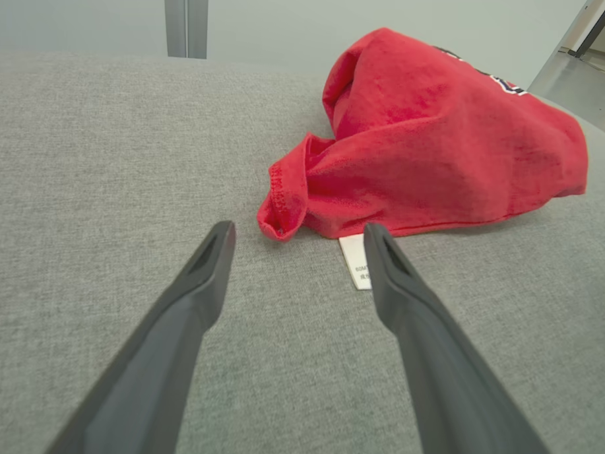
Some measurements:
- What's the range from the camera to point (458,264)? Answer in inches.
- around 8 in
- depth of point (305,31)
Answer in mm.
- around 635 mm
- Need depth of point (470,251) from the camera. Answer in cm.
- around 20 cm
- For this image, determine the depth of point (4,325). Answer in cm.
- around 11 cm
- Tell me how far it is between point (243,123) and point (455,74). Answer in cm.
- around 14 cm
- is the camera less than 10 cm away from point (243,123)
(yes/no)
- no
